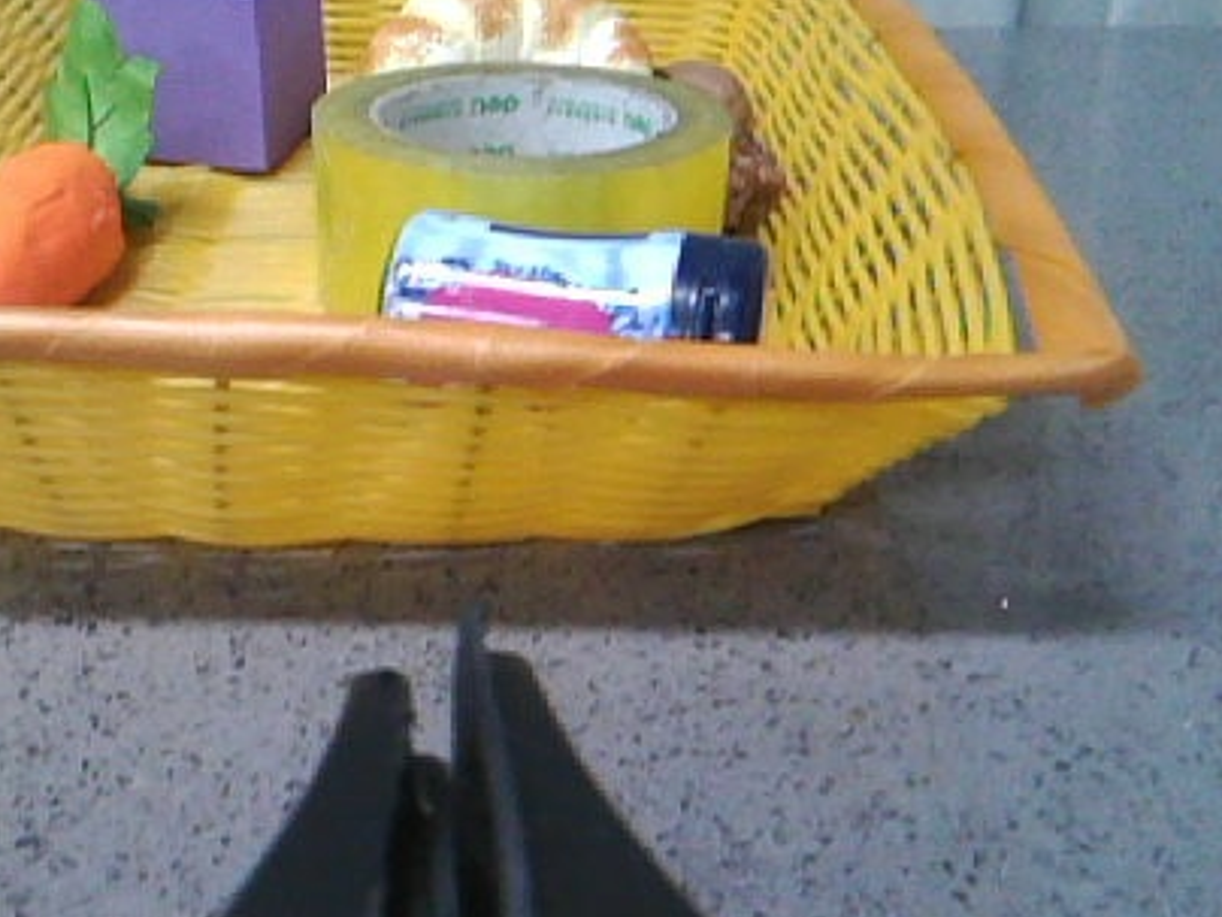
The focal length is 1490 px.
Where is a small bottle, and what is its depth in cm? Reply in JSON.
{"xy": [651, 285], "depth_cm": 29.8}
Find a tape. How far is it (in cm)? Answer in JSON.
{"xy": [415, 158], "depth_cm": 35.5}
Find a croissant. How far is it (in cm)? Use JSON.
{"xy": [470, 13], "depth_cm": 48.8}
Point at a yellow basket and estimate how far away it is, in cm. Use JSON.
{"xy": [201, 407], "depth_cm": 25.8}
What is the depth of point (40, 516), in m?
0.294
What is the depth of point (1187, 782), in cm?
24.0
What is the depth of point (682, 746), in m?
0.250
